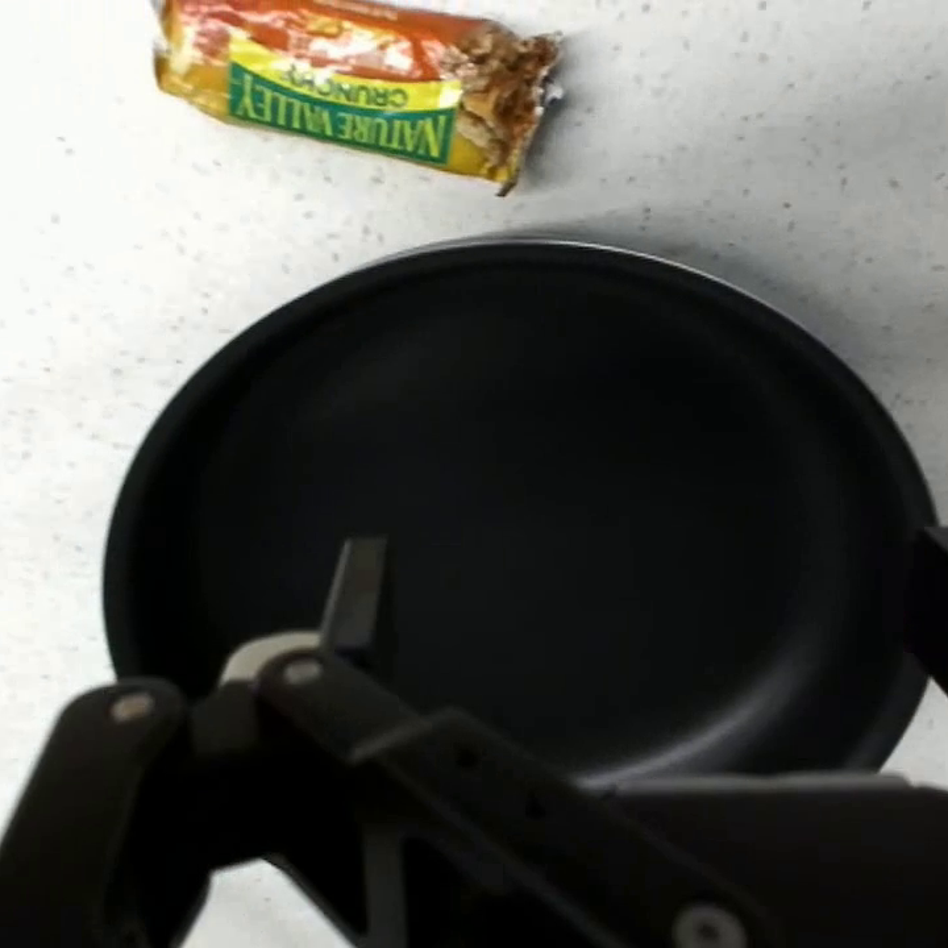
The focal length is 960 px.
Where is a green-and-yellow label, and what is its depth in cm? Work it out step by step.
Position in the image: (370, 113)
Endpoints: (230, 75), (454, 125)
Size in the image = sqrt((454 - 230)**2 + (125 - 75)**2) = 230 px
True size ~ 6.5 cm
Depth = focal length * true size / size in the image = 960 * 6.5 / 230 = 27.1 cm
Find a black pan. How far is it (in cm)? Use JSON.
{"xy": [533, 406], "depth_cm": 34.5}
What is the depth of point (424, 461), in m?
0.356
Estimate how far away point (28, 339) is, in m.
0.341
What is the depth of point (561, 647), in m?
0.392
